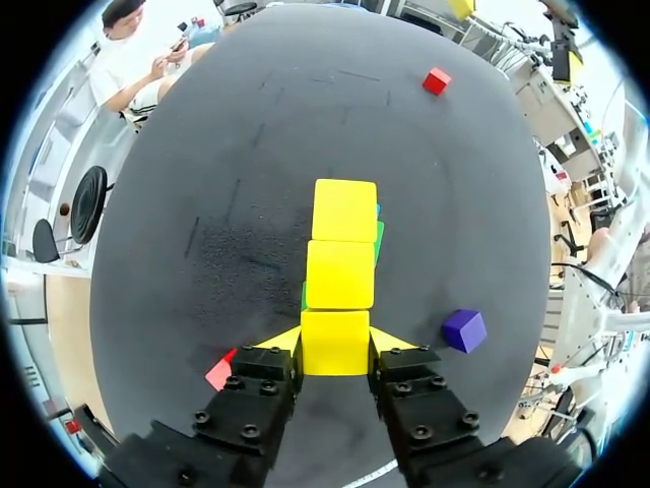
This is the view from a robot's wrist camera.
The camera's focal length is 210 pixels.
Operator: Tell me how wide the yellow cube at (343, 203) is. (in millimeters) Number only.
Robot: 30
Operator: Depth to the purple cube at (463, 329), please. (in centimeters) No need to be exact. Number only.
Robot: 16
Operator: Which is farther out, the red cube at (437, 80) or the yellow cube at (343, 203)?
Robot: red cube
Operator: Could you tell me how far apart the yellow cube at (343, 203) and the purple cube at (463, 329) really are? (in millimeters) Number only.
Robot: 159
